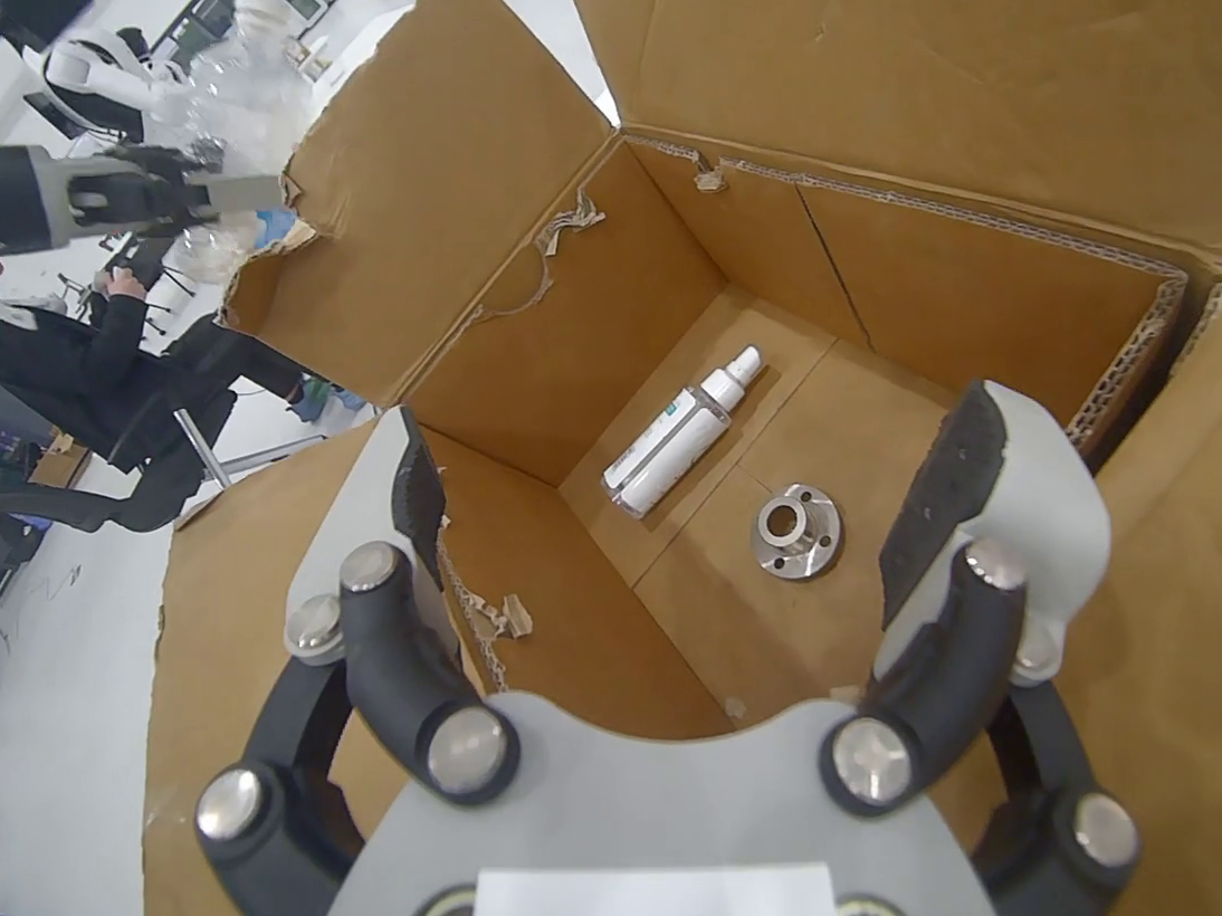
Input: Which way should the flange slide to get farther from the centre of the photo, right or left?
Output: right
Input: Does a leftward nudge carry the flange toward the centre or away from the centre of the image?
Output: toward the centre
